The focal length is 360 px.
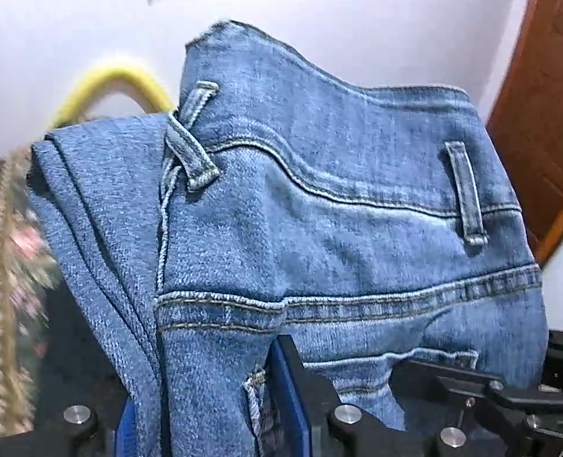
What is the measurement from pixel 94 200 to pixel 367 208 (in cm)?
10.1

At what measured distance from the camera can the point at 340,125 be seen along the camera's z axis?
159mm

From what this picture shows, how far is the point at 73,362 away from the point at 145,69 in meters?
1.148

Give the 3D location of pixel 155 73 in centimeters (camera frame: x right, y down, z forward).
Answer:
(-44.2, -58.7, 118.9)

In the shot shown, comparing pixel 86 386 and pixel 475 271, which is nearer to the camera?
pixel 475 271

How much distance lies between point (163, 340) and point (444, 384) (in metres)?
0.111

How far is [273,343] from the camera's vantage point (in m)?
0.103

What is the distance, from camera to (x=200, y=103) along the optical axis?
0.399 feet

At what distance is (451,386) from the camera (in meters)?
0.125

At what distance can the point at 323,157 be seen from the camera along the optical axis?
0.143 meters

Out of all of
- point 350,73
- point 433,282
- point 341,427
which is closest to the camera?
point 341,427

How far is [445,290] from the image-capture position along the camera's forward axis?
0.455 ft

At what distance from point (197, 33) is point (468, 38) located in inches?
58.84

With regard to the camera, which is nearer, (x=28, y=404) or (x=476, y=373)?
(x=476, y=373)

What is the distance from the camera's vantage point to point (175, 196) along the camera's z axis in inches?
4.16

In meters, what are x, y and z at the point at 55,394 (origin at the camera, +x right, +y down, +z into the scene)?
(-0.226, 0.171, 0.284)

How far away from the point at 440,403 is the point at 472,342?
2.9cm

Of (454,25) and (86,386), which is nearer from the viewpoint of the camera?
(86,386)

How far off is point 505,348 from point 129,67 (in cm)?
133.9

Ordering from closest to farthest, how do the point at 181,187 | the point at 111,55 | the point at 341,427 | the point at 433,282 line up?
the point at 341,427 → the point at 181,187 → the point at 433,282 → the point at 111,55

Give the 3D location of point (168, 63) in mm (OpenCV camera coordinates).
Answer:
(-391, -622, 1184)

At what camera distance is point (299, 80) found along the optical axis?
15.6 cm

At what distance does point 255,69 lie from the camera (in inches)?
5.53
